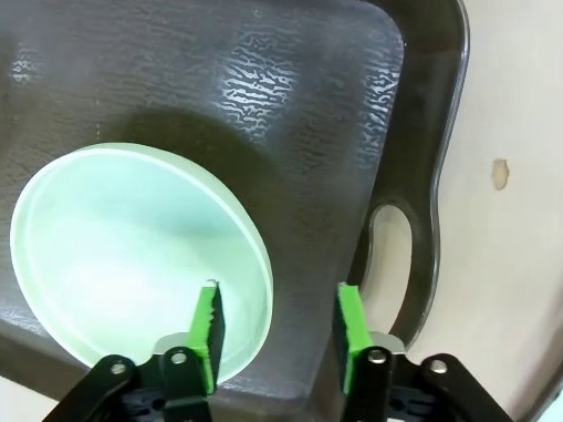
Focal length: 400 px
What distance separates point (23, 41) from the camera? Use cm. No need to be exact. Write numbers in words.
=> sixteen centimetres
Would point (381, 392) be farther from the viewpoint than point (442, 216)? True or false?
=> false
does the camera sit more than 32 centimetres from point (549, 21)
True or false?
=> false
